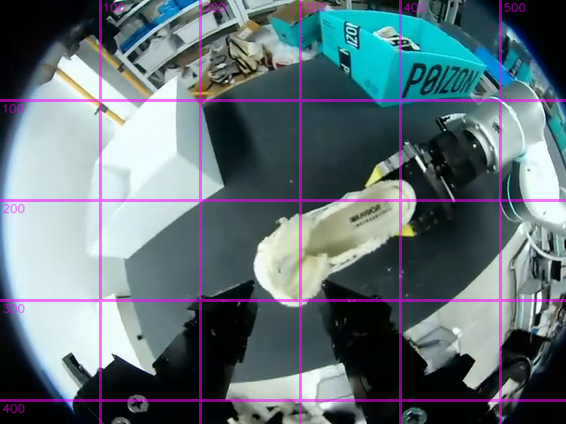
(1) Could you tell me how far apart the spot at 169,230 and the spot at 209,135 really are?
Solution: 24.0 cm.
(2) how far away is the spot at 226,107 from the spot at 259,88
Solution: 10.0 cm.
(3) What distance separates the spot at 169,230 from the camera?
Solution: 35.4 cm.
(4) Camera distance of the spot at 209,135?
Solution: 38.7 cm.
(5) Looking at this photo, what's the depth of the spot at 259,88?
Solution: 39.5 cm.
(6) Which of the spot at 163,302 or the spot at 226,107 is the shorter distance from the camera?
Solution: The spot at 163,302.
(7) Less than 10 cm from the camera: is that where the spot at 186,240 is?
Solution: No.
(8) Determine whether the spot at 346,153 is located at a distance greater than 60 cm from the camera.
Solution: No.
